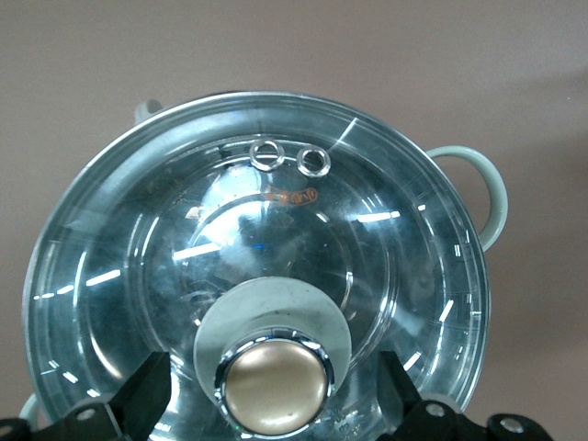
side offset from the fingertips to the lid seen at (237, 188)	Left 2 cm
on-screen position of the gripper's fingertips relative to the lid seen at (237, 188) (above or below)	Below
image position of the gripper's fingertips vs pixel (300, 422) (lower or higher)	Higher
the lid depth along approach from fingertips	3 cm
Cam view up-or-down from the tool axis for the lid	Up
